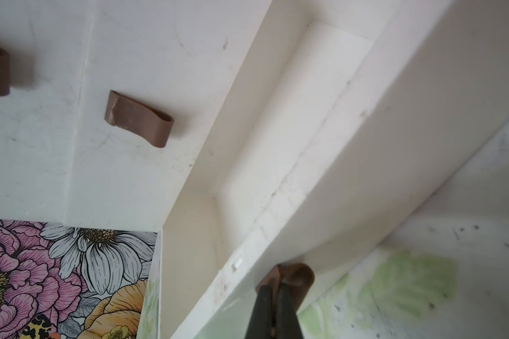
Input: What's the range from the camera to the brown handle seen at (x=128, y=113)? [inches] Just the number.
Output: 5.0
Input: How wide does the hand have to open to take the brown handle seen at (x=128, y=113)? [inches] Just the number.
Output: 0.7
